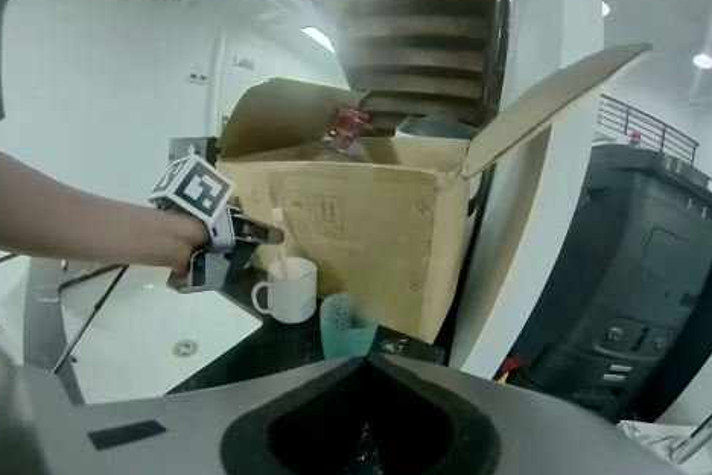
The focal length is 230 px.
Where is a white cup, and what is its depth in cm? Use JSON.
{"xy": [289, 293], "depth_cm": 34.1}
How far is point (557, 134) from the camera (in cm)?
35.6
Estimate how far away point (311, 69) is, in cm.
302.5
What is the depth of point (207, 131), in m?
2.05
